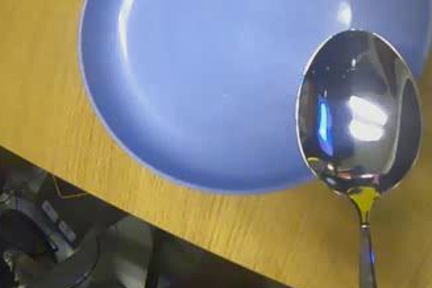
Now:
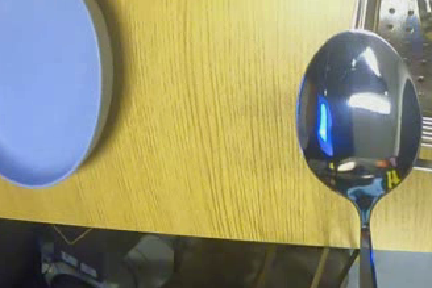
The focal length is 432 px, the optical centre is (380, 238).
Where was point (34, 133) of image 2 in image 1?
[196, 100]
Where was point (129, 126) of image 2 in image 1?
hidden
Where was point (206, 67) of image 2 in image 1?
out of view
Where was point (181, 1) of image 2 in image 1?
out of view
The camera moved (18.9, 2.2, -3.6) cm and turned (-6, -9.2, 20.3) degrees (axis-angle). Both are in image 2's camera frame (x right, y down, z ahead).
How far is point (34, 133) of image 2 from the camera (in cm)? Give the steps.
Same point in image 1: (196, 100)
Lens distortion: too large to triangulate
Depth ≈ 26.6 cm
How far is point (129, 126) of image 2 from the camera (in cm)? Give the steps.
Same point in image 1: hidden, so can't triangulate
Depth ≈ 27.3 cm
